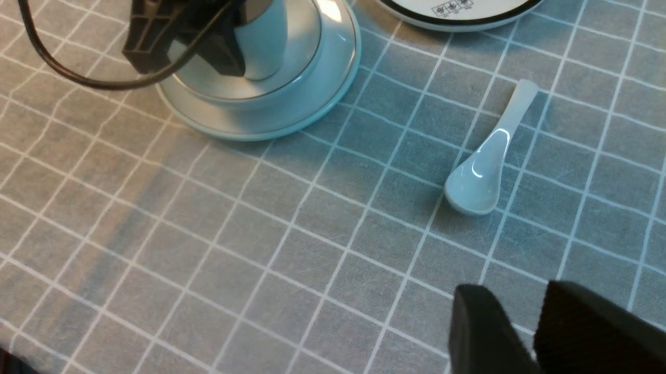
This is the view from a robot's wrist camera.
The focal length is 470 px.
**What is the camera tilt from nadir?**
about 24 deg

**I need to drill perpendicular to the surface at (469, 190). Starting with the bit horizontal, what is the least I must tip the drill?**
about 77 deg

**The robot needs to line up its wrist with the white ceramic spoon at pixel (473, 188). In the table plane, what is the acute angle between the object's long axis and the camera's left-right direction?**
about 53 deg

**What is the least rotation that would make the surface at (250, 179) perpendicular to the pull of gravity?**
about 0 deg

